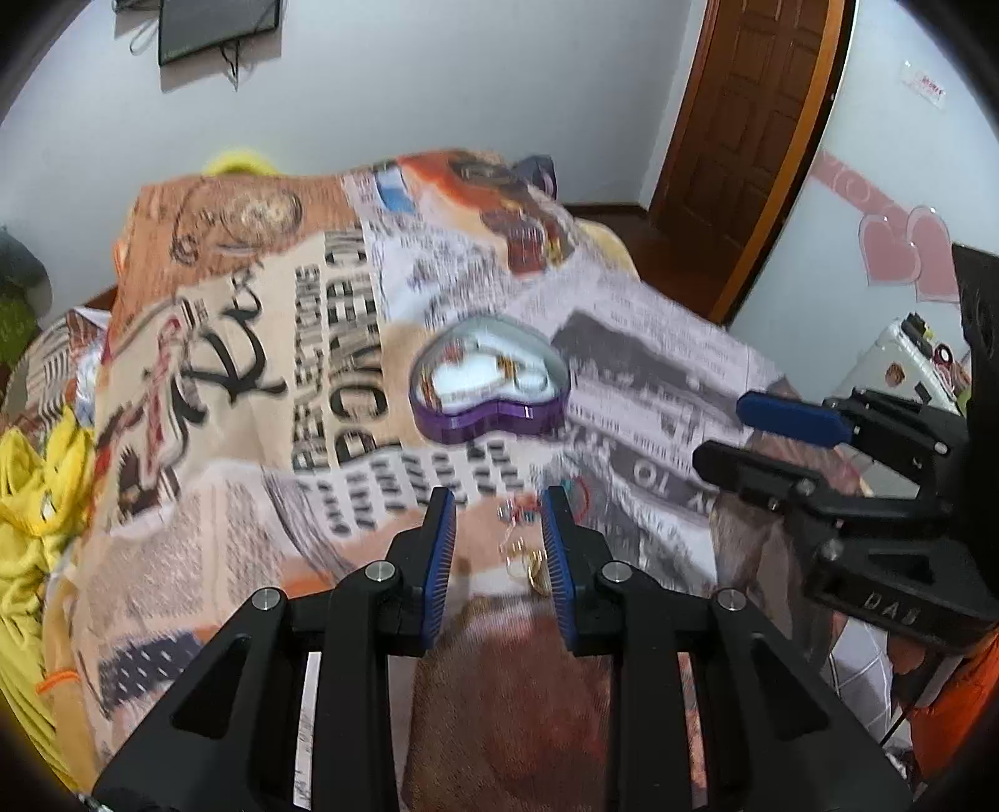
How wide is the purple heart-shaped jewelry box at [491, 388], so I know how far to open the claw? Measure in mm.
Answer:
About 101 mm across.
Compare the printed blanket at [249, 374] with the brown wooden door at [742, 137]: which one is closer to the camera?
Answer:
Pretty sure it's the printed blanket.
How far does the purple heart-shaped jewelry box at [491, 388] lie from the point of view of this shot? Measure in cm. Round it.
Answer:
About 23 cm.
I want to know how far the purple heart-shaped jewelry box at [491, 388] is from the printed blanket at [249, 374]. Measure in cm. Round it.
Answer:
Somewhere around 18 cm.
